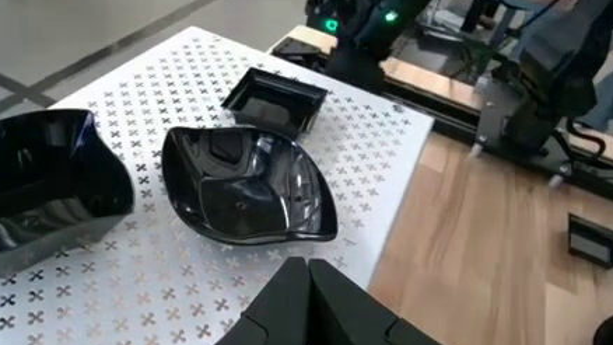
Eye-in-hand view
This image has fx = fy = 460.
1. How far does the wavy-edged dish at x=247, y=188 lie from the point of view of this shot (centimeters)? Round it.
about 25 cm
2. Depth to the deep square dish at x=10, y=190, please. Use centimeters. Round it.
about 23 cm
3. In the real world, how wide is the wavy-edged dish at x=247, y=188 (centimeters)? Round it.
about 8 cm
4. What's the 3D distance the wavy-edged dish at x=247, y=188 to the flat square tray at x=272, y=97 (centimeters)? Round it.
about 11 cm
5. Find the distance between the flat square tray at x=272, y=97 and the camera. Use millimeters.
about 334 mm
